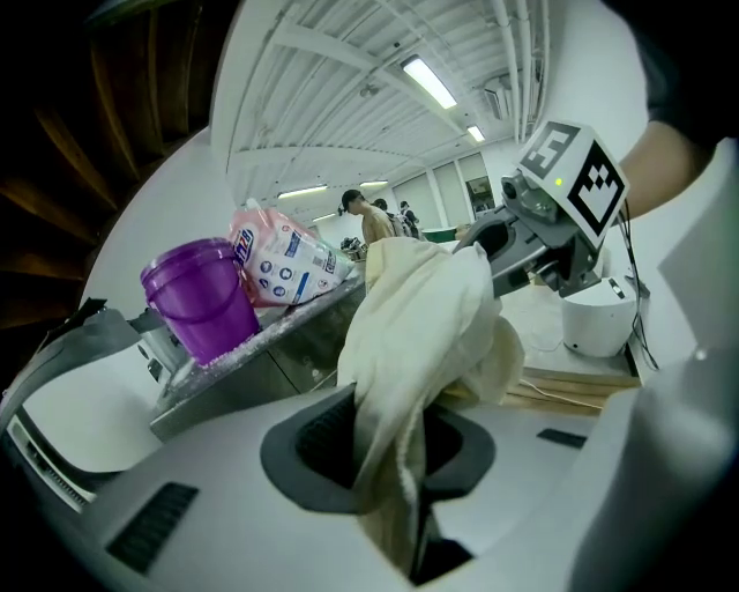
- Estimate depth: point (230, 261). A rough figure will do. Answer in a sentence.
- Relative to the camera, point (230, 261) sits at a depth of 9 in.
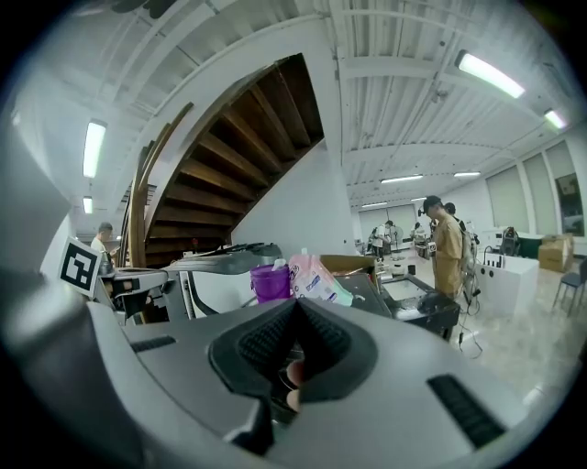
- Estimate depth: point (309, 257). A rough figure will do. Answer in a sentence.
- Relative to the camera, point (309, 257) sits at a depth of 20 in.
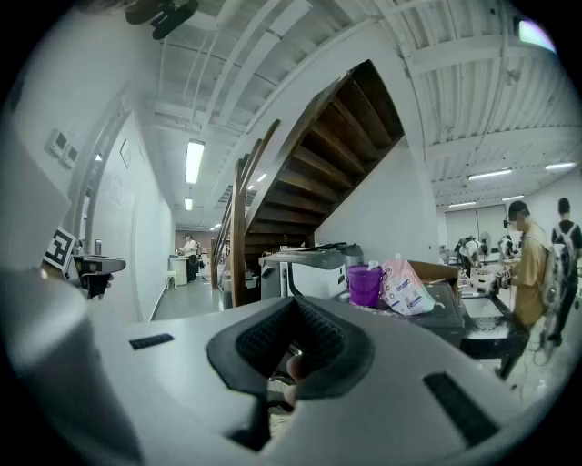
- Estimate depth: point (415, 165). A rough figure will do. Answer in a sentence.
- Relative to the camera, point (415, 165) sits at a depth of 52 in.
